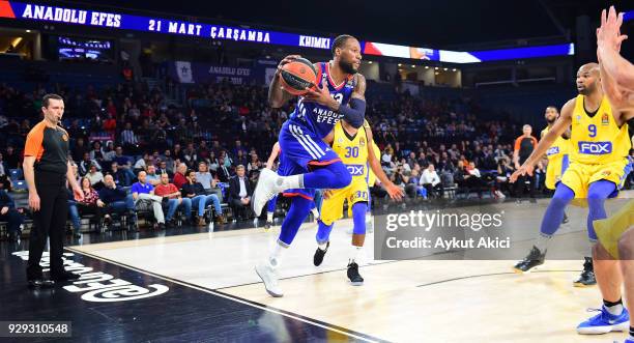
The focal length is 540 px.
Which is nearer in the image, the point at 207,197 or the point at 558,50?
the point at 207,197

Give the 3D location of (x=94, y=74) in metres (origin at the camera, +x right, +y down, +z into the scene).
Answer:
(-7.68, -3.37, 18.80)

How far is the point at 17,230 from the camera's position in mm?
8461

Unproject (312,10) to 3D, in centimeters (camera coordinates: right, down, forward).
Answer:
(-24, -813, 2755)

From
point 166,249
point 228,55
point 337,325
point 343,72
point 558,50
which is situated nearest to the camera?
point 337,325

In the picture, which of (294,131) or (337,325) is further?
(294,131)

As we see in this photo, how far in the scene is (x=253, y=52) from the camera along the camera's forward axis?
24.9 meters

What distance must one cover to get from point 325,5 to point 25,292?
2511 centimetres

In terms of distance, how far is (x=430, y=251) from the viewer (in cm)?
634

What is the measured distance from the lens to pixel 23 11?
55.7 feet

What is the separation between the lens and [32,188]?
4.55 m

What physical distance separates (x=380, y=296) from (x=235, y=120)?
1392 centimetres

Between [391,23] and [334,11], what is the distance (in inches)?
142

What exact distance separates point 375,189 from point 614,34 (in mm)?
10260

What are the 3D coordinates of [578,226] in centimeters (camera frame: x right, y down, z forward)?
(399, 84, 830)

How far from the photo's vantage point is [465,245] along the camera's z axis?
6.85 meters

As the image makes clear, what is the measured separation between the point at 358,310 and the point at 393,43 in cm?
2703

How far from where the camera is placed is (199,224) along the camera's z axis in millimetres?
9984

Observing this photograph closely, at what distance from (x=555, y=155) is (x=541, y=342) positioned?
232 inches

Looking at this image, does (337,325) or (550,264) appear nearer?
(337,325)

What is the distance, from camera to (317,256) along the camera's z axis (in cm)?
541

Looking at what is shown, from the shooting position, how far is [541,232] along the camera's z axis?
476 cm

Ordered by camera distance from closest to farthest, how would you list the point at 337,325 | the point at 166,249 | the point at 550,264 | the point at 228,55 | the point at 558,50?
the point at 337,325 < the point at 550,264 < the point at 166,249 < the point at 228,55 < the point at 558,50
